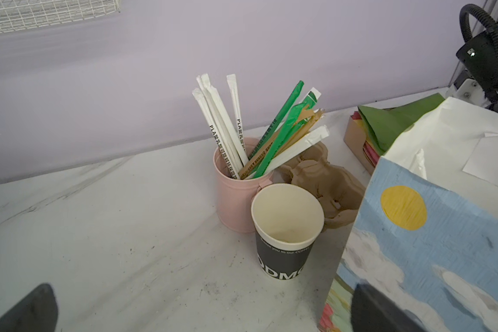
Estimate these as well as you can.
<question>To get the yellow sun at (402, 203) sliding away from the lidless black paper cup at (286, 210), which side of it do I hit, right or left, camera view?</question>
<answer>left</answer>
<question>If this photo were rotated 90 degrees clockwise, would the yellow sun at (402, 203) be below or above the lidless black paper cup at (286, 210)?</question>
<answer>below</answer>
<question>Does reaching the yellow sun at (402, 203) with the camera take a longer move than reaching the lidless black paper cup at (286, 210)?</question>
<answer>no</answer>
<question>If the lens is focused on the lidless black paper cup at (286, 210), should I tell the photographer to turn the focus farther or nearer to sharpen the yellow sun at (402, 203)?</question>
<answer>nearer</answer>
